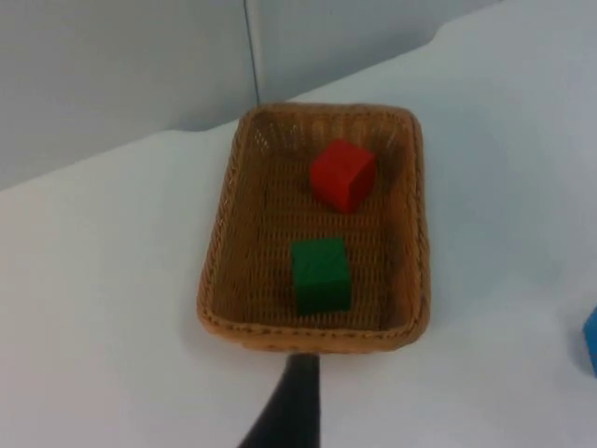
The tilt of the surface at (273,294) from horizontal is 1°.
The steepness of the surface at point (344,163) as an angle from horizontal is 0°.
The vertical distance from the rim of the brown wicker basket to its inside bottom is 0.057 m.
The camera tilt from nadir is 39°.
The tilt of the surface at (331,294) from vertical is 2°.
